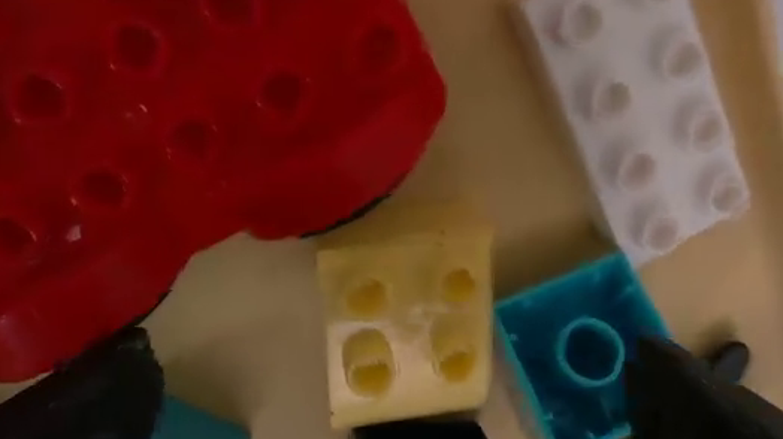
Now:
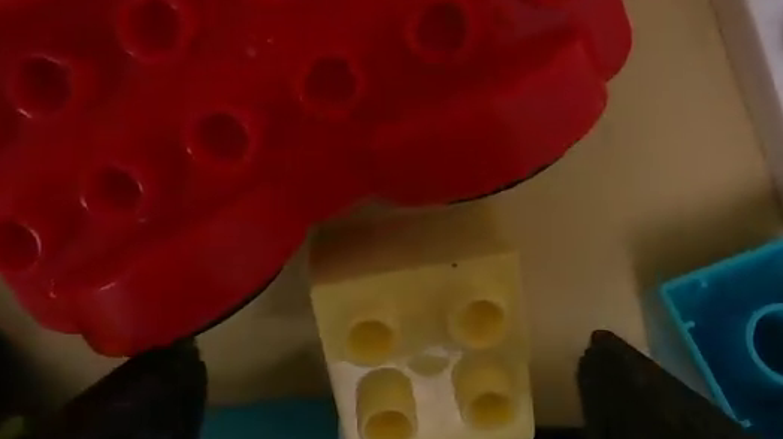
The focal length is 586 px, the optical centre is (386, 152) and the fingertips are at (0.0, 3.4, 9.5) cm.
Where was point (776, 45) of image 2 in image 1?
[574, 107]
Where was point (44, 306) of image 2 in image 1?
out of view
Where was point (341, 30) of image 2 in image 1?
[200, 98]
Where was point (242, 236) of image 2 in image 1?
[124, 272]
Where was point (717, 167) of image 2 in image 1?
[541, 205]
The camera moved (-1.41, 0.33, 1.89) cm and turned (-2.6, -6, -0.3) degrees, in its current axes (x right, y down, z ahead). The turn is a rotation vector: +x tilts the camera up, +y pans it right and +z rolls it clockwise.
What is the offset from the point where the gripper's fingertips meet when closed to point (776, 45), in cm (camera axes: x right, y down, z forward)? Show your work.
Same point in image 1: (574, 107)
Lens distortion: small
Corrected for the turn = (574, 107) rotated by (2.6, 6, 0.3) degrees = (646, 79)
Disparity in x = 646 - 776 = -130 px
Pixels from centre = 646 - 386 = 260 px
Depth = (focal length · move right - pixels from centre · move ahead) / disparity = (586 · (-1.41) - 260 · 1.89) / (-130) = (-826.26 - 491.4) / (-130) = -1317.66 / (-130) = 10.1 cm
Right of the camera = (x - centre x) · depth / focal length = (776 - 386) · 10.1 / 586 = 6.7 cm
Down from the camera = (y - centre y) · depth / focal length = (45 - 152) · 10.1 / 586 = -1.8 cm
From the fingertips = (right, down, depth) - fingertips = (6.7, -1.8, 10.1) - (0.0, 3.4, 9.5) = (6.7, -5.2, 0.6) cm
If I closed now, would that point be between the fingertips? no
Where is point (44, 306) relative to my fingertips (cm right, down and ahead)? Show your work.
Same point in image 1: out of view, so can't triangulate
Estimated depth ≈ 8.3 cm
Right of the camera = (x - centre x) · depth / focal length = (44 - 386) · 8.3 / 586 = -4.8 cm
Down from the camera = (y - centre y) · depth / focal length = (306 - 152) · 8.3 / 586 = 2.2 cm
From the fingertips = (right, down, depth) - fingertips = (-4.8, 2.2, 8.3) - (0.0, 3.4, 9.5) = (-4.8, -1.2, -1.2) cm
If I closed now, would that point be between the fingertips? maybe
